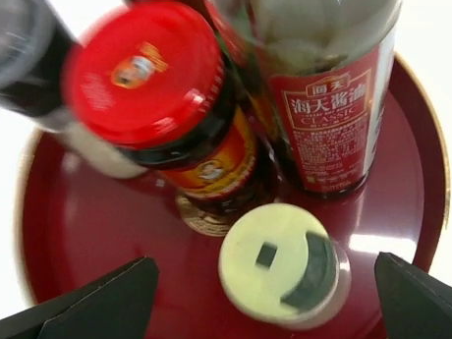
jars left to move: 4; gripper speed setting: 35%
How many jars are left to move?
4 jars
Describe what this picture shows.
A close view from above shows several condiment bottles and jars, including one with a red lid and one with a pale cap, on a dark red tray, with black gripper fingers at the bottom corners.
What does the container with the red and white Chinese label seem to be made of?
Clear glass or plastic
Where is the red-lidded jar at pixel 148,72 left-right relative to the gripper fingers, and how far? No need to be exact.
left 0.05 m
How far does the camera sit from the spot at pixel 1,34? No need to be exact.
0.18 m
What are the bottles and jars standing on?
They are standing on a shiny dark red round tray.
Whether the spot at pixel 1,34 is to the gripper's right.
nope
